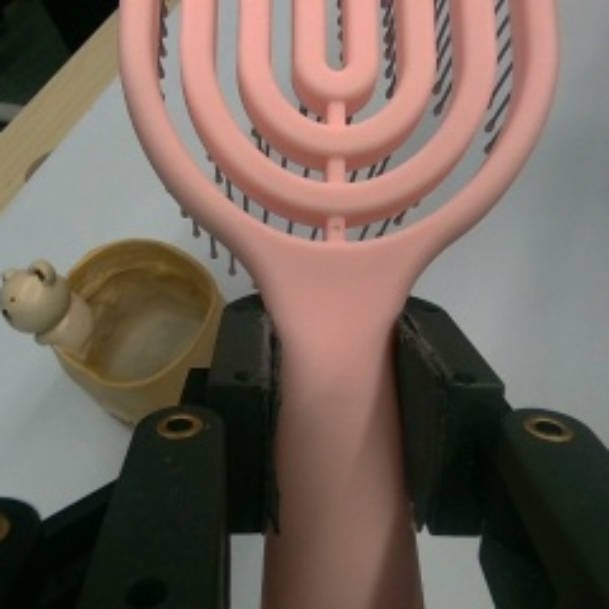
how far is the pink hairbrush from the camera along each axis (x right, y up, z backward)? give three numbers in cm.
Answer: (0.3, 1.6, -8.3)
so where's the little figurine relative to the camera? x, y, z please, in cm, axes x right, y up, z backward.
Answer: (-9.0, -0.2, -21.1)
